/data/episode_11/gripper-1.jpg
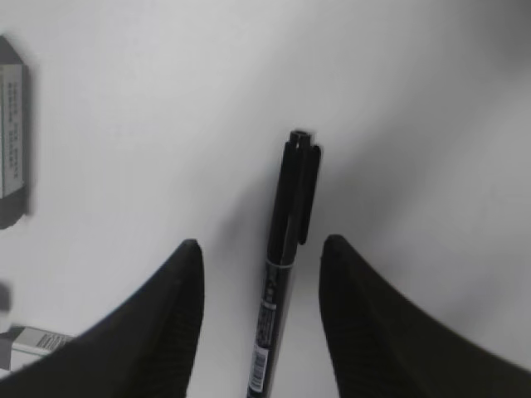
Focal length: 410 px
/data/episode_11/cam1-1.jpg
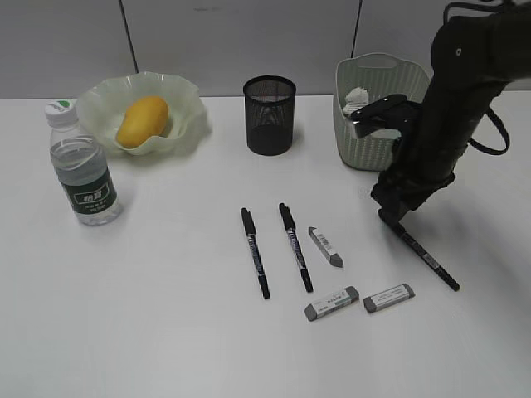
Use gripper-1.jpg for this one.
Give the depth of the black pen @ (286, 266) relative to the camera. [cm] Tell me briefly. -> Somewhere near 15.0 cm.
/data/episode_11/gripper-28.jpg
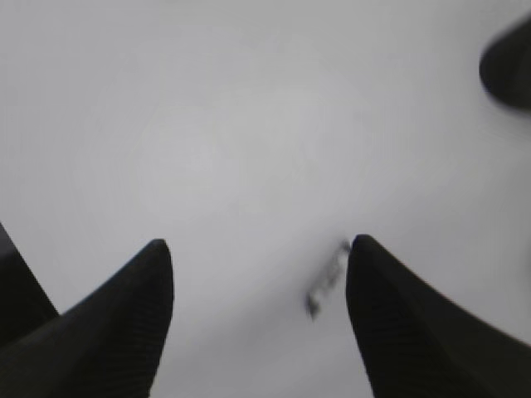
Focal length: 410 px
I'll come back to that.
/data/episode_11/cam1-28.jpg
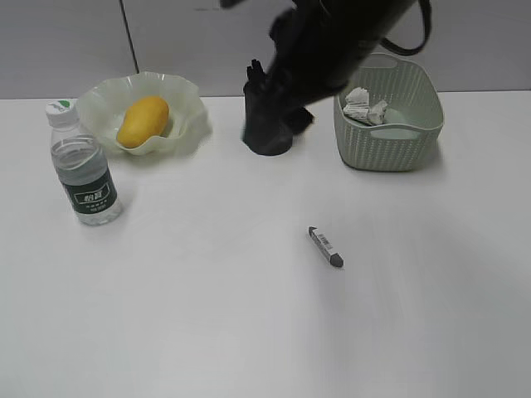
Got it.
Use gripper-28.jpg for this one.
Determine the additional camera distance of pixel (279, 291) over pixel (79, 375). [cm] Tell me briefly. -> Estimated 25.0 cm.
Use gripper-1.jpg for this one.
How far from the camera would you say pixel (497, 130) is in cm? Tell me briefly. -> Somewhere near 14.2 cm.
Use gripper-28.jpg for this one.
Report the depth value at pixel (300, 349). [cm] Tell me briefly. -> Its depth is about 31.2 cm.
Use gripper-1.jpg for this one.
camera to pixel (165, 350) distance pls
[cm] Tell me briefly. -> Its depth is about 8.0 cm.
